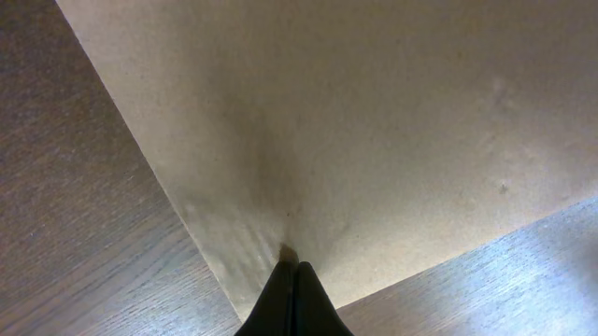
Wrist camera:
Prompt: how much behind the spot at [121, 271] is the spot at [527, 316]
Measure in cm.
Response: 6.4 cm

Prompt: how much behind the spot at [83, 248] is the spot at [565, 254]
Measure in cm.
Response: 6.0 cm

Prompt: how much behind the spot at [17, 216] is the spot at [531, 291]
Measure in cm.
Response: 7.5 cm

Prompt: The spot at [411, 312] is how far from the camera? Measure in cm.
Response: 23.6 cm

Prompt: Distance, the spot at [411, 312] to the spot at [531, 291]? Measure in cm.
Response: 10.6 cm

